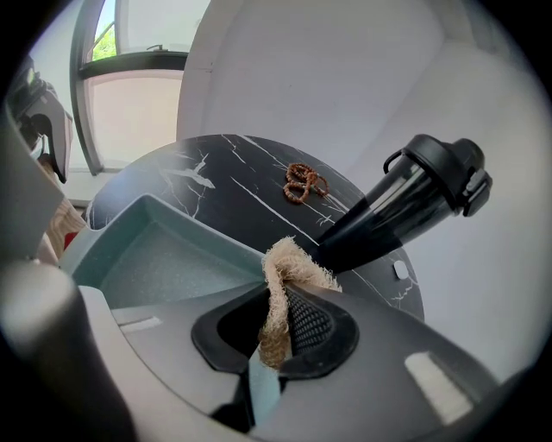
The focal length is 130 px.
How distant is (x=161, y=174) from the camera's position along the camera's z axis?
0.146 m

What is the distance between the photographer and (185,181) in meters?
0.159

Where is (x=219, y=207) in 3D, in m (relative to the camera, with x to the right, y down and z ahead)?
(-0.074, -0.015, 0.159)

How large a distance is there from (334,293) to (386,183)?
0.126 metres

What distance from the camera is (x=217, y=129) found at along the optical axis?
484 millimetres

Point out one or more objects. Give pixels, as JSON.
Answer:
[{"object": "black bottle", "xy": [405, 211]}]

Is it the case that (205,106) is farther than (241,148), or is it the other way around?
(205,106)

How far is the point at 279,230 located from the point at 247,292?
10.6 centimetres

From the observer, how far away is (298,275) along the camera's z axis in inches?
4.14

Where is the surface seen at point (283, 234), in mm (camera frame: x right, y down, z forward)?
(9, 21, 179)

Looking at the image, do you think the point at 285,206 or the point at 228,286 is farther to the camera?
the point at 285,206

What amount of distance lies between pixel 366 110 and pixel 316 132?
1.154 ft

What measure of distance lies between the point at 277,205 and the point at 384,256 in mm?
309

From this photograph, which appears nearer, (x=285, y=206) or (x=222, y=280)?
(x=222, y=280)

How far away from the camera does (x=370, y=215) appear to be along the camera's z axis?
0.128 metres

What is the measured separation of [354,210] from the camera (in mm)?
154

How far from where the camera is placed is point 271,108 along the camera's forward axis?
47.3 centimetres

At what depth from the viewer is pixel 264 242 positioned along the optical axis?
0.520ft
